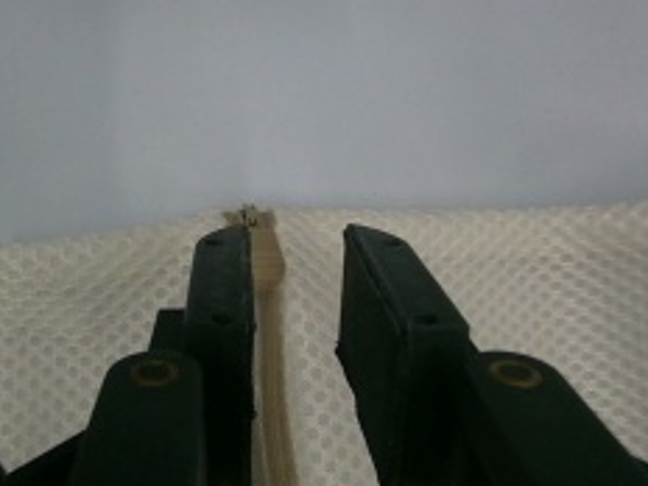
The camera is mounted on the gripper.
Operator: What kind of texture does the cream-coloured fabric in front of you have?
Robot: A mesh with small holes.
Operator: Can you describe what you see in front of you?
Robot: My two dark gripper fingers are open in front of a cream mesh fabric. A tan strip runs along the fabric, partly behind the left finger. Behind it all is a plain, pale bluish-grey background.
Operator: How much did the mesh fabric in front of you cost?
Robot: I can't tell from the photo.
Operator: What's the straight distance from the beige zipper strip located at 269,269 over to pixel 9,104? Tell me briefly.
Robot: I get 8.0 centimetres.
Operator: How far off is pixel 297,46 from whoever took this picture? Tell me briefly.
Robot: 16.8 centimetres or so.
